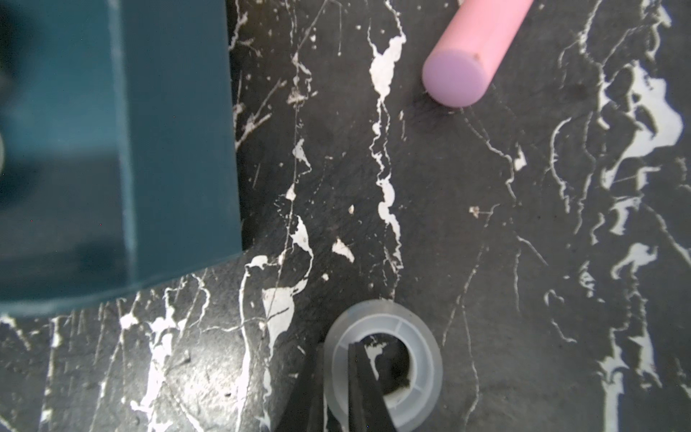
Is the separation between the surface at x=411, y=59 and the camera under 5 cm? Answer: no
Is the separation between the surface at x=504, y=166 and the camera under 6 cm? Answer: no
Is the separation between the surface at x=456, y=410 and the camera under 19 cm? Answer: yes
